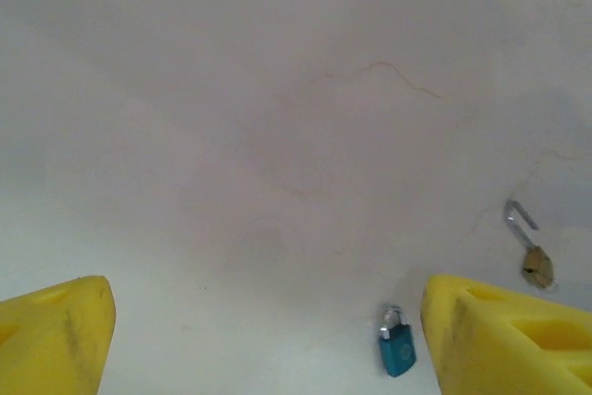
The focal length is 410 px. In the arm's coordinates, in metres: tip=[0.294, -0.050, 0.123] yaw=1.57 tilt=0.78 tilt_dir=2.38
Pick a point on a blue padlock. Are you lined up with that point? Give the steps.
Blue padlock: pixel (397, 347)
Going straight down, the gripper lands at: (133, 241)
Gap right in the picture ≈ 0.163 m
Gap up in the picture ≈ -0.081 m
Picture right, in the arm's axes = (cos(yaw), sin(yaw)) = (cos(1.57), sin(1.57)) = (0.001, 1.000)
Picture up, in the arm's axes = (-sin(yaw), cos(yaw)) = (-1.000, 0.001)
Move = gap right · picture right + gap up · picture up = 0.163 · (0.001, 1.000) + (-0.081) · (-1.000, 0.001) = (0.081, 0.163) m
New position = tip + move = (0.294, -0.050) + (0.081, 0.163) = (0.375, 0.113) m
Distance to move = √(0.081² + 0.163²) = 0.182 m
Lined up (within 0.02 m)? 0.182 ≥ 0.02, so no
